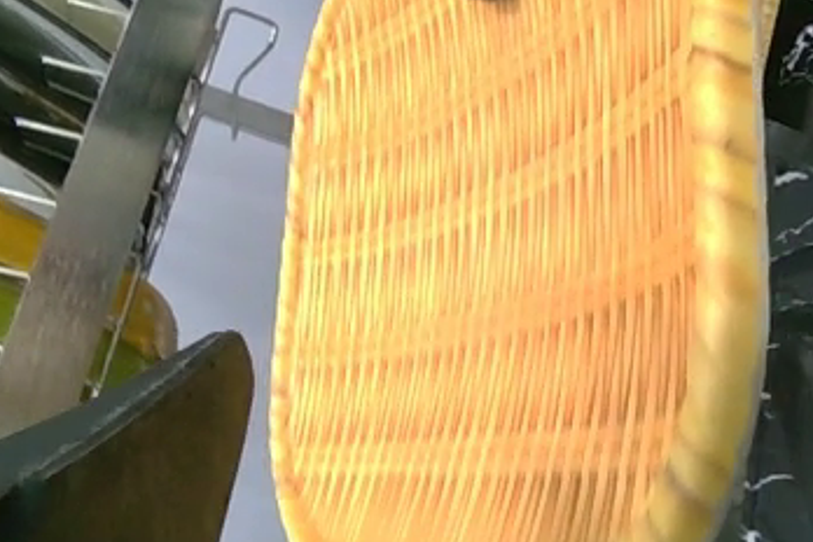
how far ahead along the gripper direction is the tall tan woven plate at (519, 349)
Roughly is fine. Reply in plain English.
31 mm from the fingertips.
